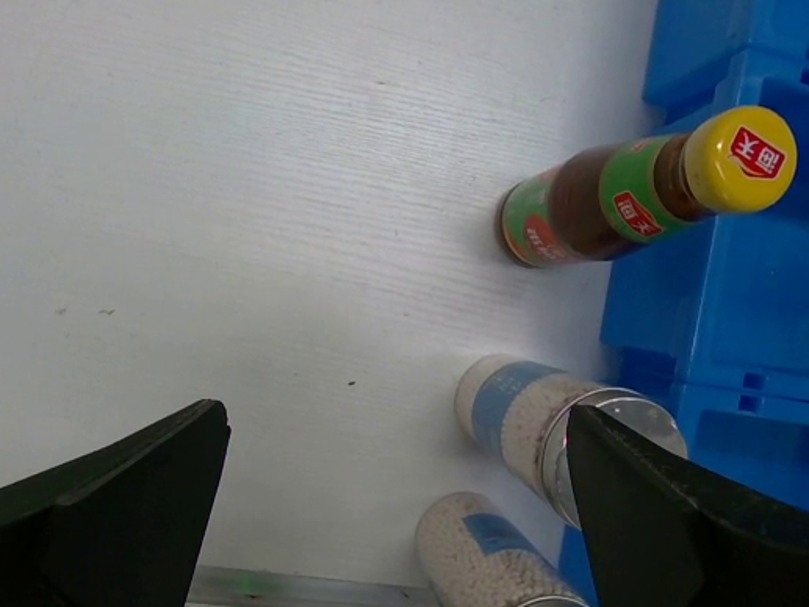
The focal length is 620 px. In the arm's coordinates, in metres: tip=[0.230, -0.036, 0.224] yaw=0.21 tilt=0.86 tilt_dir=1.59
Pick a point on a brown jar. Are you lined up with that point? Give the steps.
Brown jar: pixel (612, 201)
Spot straight below the gripper: (330, 360)
Gap right in the picture ≈ 0.102 m
Gap up in the picture ≈ 0.070 m
Picture right, in the arm's axes = (cos(yaw), sin(yaw)) = (cos(0.21), sin(0.21)) = (0.978, 0.208)
Picture up, in the arm's axes = (-sin(yaw), cos(yaw)) = (-0.208, 0.978)
Move = gap right × picture right + gap up × picture up = 0.102 × (0.978, 0.208) + 0.070 × (-0.208, 0.978) = (0.085, 0.090) m
Goal = tip + move = (0.230, -0.036) + (0.085, 0.090) = (0.315, 0.054) m
Distance to move = √(0.085² + 0.090²) = 0.124 m
Lined up (within 0.02 m)? 0.124 ≥ 0.02, so no
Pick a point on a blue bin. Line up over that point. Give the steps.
Blue bin: pixel (797, 302)
Spot straight below the gripper: (330, 360)
Gap right in the picture ≈ 0.309 m
Gap up in the picture ≈ 0.034 m
Picture right, in the arm's axes = (cos(yaw), sin(yaw)) = (cos(0.21), sin(0.21)) = (0.978, 0.208)
Picture up, in the arm's axes = (-sin(yaw), cos(yaw)) = (-0.208, 0.978)
Move = gap right × picture right + gap up × picture up = 0.309 × (0.978, 0.208) + 0.034 × (-0.208, 0.978) = (0.295, 0.098) m
Goal = tip + move = (0.230, -0.036) + (0.295, 0.098) = (0.525, 0.062) m
Distance to move = √(0.295² + 0.098²) = 0.311 m
Lined up already (within 0.02 m)? 0.311 ≥ 0.02, so no
